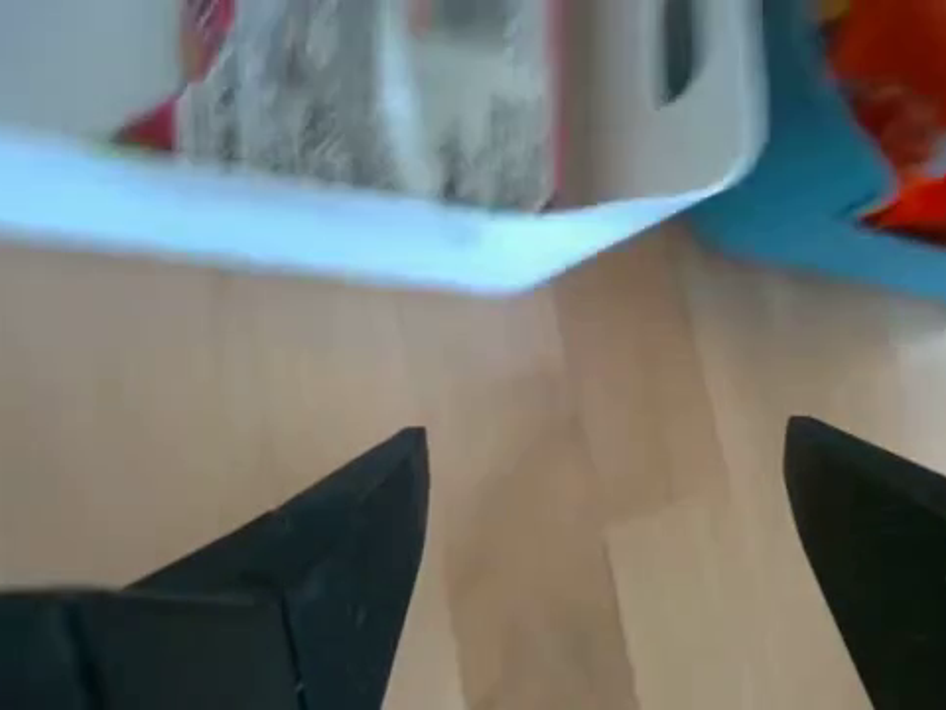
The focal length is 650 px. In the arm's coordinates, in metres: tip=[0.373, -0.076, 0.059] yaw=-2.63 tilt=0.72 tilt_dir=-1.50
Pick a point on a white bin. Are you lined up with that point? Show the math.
White bin: pixel (32, 71)
Going straight down, the gripper lands at: (484, 491)
Error right in the picture ≈ -0.114 m
Error up in the picture ≈ 0.093 m
Picture right, in the arm's axes = (cos(yaw), sin(yaw)) = (cos(-2.63), sin(-2.63)) = (-0.872, -0.490)
Picture up, in the arm's axes = (-sin(yaw), cos(yaw)) = (0.490, -0.872)
Move = error right * picture right + error up * picture up = -0.114 * (-0.872, -0.490) + 0.093 * (0.490, -0.872) = (0.145, -0.025) m
Target = tip + move = (0.373, -0.076) + (0.145, -0.025) = (0.518, -0.101) m
Distance to move = sqrt(0.145^2 + (-0.025)^2) = 0.147 m
Lined up (within 0.02 m)? 0.147 >= 0.02, so no
